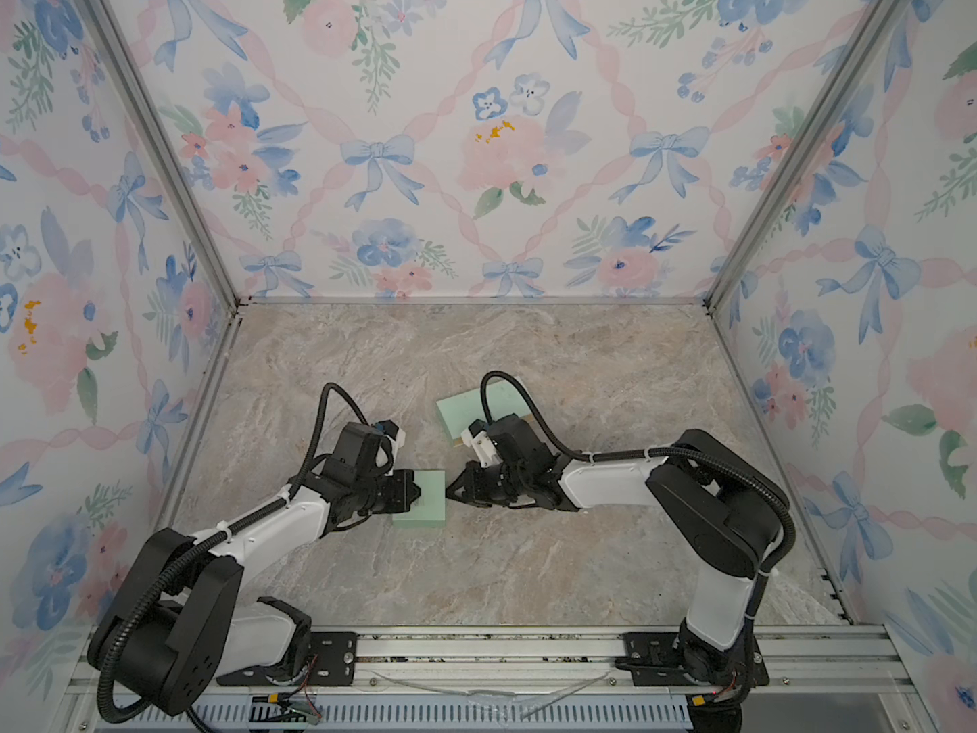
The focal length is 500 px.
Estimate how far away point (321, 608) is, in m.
0.81
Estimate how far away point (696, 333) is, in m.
1.17
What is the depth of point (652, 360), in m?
1.13
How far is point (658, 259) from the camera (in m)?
1.19
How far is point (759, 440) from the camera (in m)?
1.01
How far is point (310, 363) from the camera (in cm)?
111.3
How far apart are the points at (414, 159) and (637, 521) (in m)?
0.80
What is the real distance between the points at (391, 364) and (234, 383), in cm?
33.6
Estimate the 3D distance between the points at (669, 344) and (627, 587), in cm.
55.9
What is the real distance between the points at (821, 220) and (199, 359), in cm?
129.4
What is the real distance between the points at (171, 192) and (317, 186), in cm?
28.2
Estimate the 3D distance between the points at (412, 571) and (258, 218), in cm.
78.4
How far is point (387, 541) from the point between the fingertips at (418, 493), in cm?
9.6
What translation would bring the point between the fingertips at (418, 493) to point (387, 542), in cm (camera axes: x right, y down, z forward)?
-5.2, 8.1, -1.3
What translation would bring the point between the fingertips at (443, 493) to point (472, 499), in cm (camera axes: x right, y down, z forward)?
4.5, -1.9, -10.0
